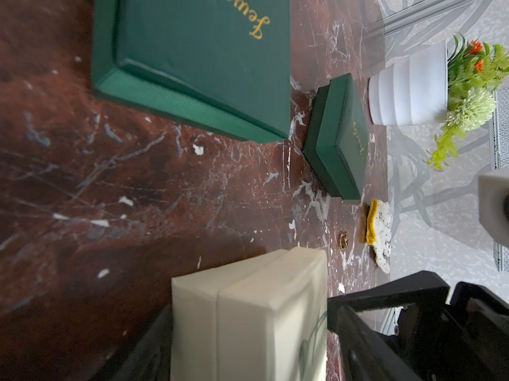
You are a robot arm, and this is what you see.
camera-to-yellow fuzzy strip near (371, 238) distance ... 38.7 cm
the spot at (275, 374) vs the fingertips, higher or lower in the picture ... Lower
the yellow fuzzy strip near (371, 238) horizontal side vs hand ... Right
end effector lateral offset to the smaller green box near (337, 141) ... 6.6 cm to the right
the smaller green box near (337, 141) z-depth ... 17.9 cm
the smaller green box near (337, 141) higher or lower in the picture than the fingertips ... Higher
